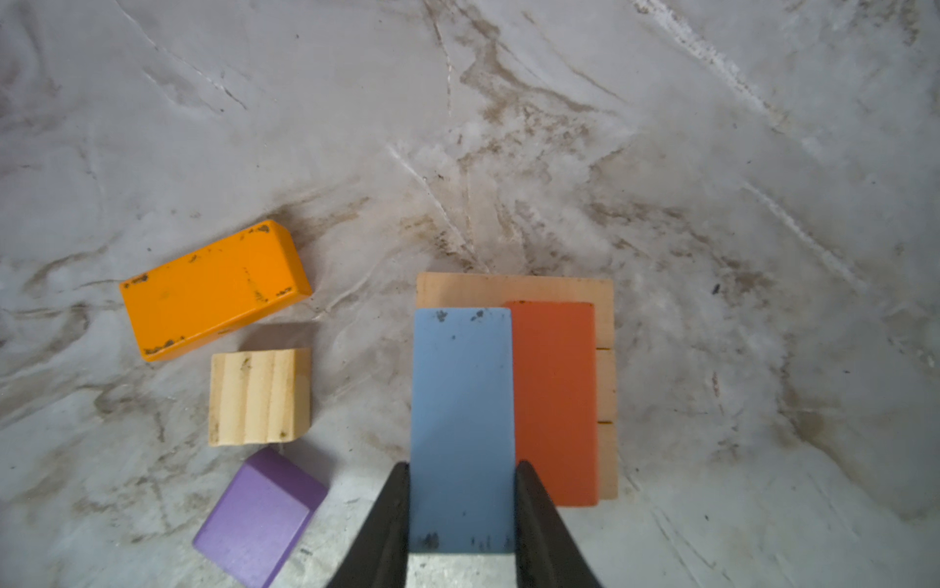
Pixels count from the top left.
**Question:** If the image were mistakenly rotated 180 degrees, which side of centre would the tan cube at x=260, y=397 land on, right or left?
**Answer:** Right.

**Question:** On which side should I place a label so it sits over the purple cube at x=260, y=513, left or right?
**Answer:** Left.

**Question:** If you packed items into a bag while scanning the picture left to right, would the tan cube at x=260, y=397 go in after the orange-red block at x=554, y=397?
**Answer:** No.

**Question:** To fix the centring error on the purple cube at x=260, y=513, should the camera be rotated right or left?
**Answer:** Left.

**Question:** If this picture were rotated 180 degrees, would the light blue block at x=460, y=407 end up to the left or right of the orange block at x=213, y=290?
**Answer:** Left.

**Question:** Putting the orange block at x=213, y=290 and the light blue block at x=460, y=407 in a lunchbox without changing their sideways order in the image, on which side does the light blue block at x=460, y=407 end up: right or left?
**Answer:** Right.

